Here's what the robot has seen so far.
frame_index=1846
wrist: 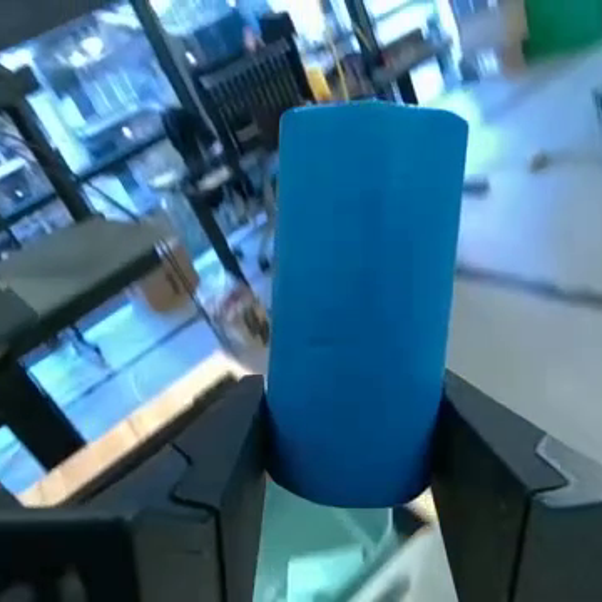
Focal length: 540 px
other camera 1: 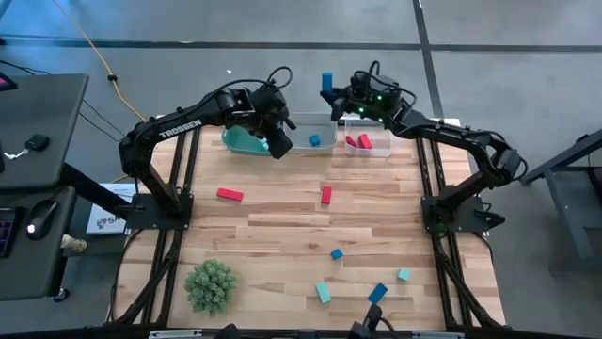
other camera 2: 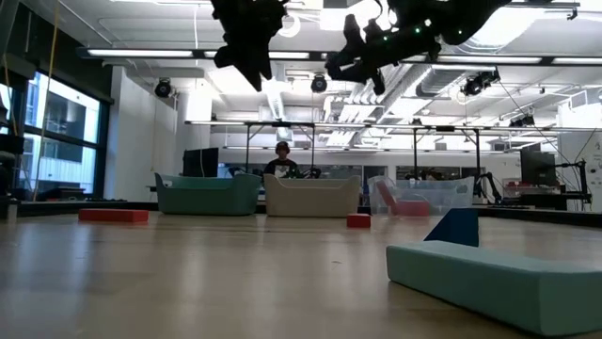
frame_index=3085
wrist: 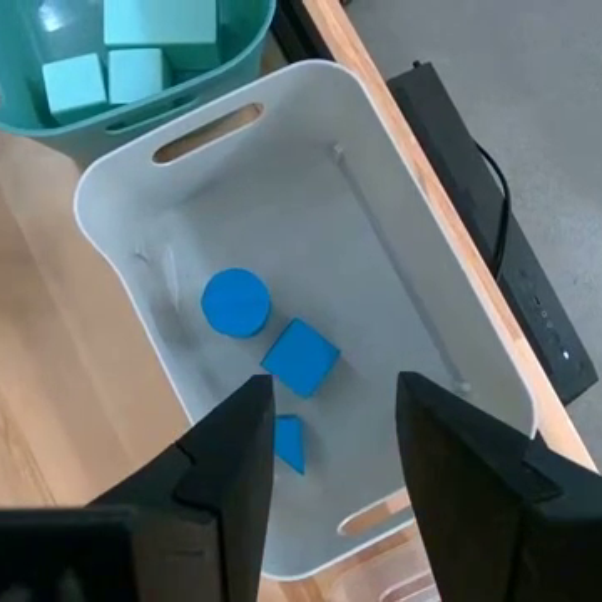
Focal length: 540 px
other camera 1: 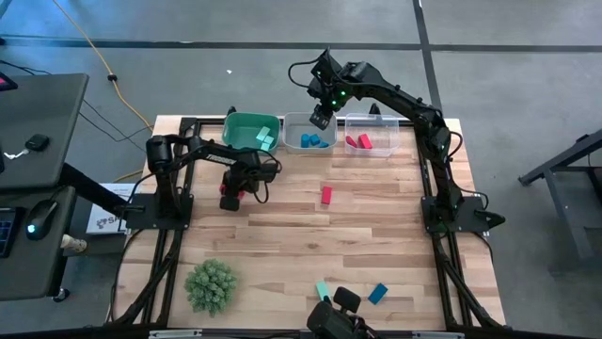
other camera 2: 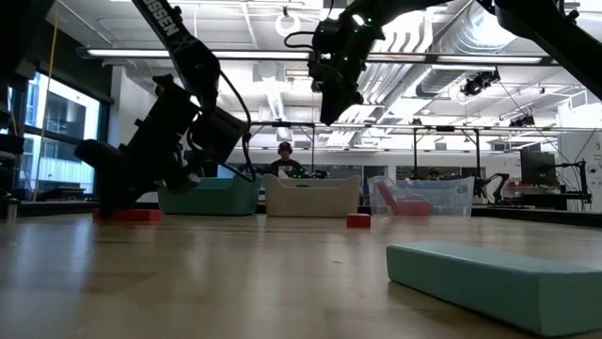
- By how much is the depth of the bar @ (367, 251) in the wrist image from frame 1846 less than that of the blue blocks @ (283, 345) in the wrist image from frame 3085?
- 20 centimetres
